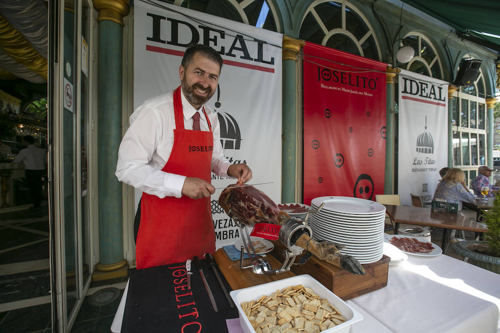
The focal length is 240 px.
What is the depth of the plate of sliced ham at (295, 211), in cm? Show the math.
Edges: (278, 206), (308, 212)
Physical size ≈ 17.3 cm
Apparent size = √((308 − 278)² + (212 − 206)²) = 31 px
Depth = focal length × physical size ÷ apparent size = 240 × 17.3 ÷ 31 = 133.9 cm
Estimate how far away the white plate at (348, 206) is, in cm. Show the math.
Edges: (310, 202), (385, 208)
Physical size ≈ 36.3 cm
Apparent size = √((385 − 310)² + (208 − 202)²) = 75 px
Depth = focal length × physical size ÷ apparent size = 240 × 36.3 ÷ 75 = 116.2 cm
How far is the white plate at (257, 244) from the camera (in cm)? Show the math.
Edges: (236, 241), (273, 249)
Physical size ≈ 21.5 cm
Apparent size = √((273 − 236)² + (249 − 241)²) = 38 px
Depth = focal length × physical size ÷ apparent size = 240 × 21.5 ÷ 38 = 135.8 cm
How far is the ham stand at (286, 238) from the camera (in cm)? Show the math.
Edges: (242, 268), (319, 208)
Physical size ≈ 39.3 cm
Apparent size = √((319 − 242)² + (268 − 208)²) = 98 px
Depth = focal length × physical size ÷ apparent size = 240 × 39.3 ÷ 98 = 96.2 cm
